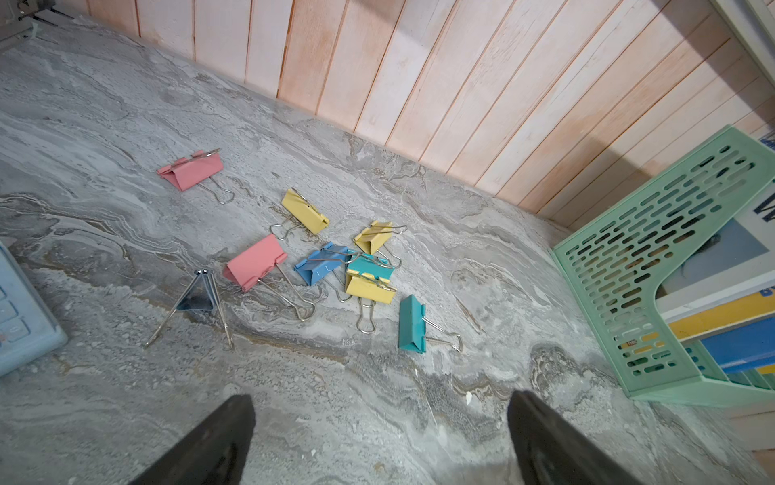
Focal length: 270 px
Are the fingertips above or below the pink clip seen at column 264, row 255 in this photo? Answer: below
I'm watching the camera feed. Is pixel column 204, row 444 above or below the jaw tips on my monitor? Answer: below
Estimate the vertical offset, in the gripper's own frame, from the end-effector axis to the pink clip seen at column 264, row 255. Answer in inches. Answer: down by 1 inch
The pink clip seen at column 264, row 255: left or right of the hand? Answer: left
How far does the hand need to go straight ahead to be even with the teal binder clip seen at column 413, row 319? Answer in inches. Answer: around 6 inches
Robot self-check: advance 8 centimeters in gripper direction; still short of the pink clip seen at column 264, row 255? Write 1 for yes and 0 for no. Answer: 1
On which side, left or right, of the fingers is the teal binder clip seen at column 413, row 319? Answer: right
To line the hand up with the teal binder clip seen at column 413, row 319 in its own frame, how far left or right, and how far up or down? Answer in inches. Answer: right by 1 inch / down by 4 inches
